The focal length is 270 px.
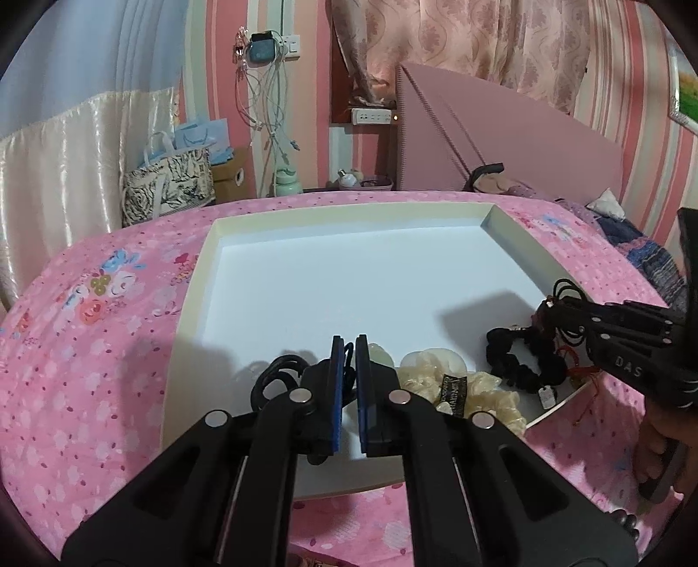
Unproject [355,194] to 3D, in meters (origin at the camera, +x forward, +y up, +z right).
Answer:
(0.351, 0.112, 0.010)

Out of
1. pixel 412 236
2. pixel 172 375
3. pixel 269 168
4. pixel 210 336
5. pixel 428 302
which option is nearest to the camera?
pixel 172 375

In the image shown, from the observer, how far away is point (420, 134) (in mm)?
822

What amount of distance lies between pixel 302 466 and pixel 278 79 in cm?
99.9

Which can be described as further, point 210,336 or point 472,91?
point 472,91

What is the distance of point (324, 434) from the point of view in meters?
0.065

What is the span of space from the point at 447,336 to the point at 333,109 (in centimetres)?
91.6

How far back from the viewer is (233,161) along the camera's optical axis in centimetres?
69.2

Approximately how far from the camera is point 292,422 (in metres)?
0.065

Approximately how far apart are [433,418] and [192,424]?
0.434 ft

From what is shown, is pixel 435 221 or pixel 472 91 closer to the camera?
pixel 435 221

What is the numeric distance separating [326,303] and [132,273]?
0.691 ft

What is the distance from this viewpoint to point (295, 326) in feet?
0.622

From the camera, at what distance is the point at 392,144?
0.925 metres

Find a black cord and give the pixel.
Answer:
[275,371]

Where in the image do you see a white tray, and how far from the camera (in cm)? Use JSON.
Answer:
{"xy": [205, 279], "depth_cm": 19.7}

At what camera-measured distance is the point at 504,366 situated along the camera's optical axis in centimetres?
15.0

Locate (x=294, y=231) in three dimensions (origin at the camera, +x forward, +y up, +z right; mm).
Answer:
(267, 47, -54)

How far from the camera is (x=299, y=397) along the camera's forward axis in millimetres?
75
